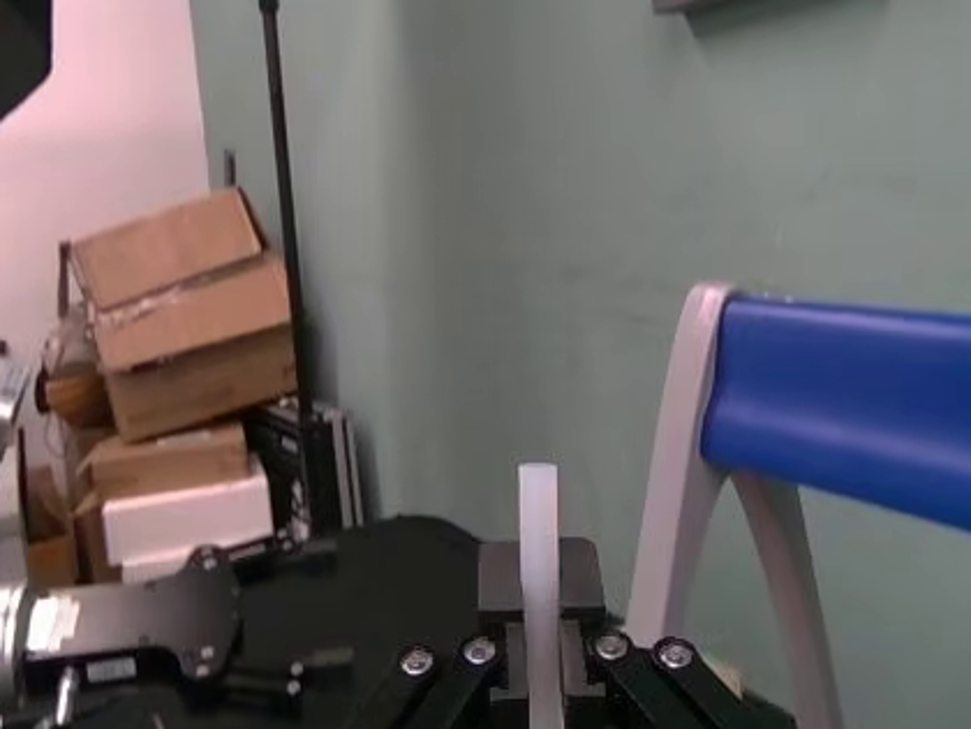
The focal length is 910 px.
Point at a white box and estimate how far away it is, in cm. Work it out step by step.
Position in the image: (144, 528)
Opposite edges: (106, 537), (269, 496)
Apparent size = sqrt((269 - 106)**2 + (537 - 496)**2) = 168 px
Real size ~ 29.7 cm
Depth = focal length * real size / apparent size = 910 * 29.7 / 168 = 160.9 cm
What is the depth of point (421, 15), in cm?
138.7
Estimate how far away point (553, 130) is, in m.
1.134
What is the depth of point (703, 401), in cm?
38.0
